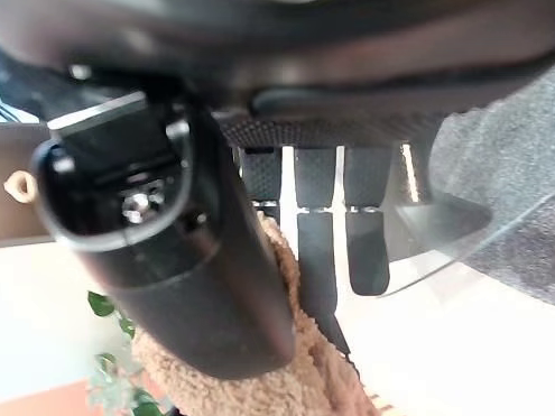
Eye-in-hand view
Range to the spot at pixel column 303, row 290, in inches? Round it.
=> ~5 inches
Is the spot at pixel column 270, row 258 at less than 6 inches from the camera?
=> Yes
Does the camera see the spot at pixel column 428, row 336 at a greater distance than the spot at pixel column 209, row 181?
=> Yes
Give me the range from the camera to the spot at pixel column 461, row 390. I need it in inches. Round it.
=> ~29 inches
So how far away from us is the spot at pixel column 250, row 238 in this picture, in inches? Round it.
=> ~3 inches
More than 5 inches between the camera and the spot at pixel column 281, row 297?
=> No
